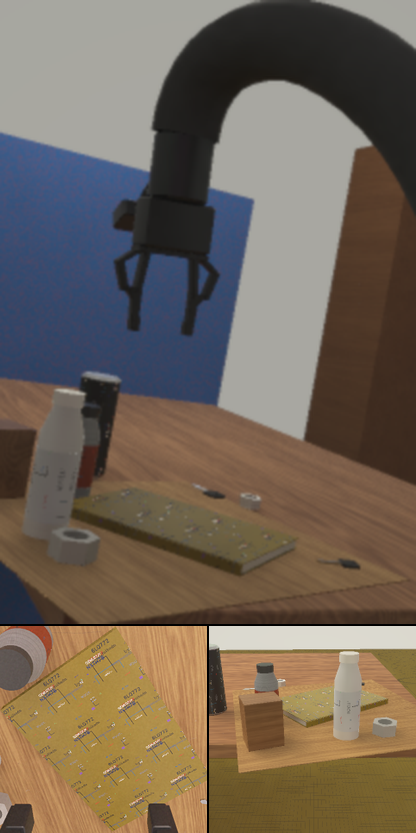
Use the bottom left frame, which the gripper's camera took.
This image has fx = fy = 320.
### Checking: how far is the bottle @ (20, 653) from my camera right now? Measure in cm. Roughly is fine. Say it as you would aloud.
Twenty-two centimetres.

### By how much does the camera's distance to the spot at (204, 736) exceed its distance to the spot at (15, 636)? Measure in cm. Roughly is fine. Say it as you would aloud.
Fourteen centimetres.

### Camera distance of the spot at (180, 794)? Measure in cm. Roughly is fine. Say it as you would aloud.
Forty-two centimetres.

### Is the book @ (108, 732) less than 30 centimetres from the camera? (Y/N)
N.

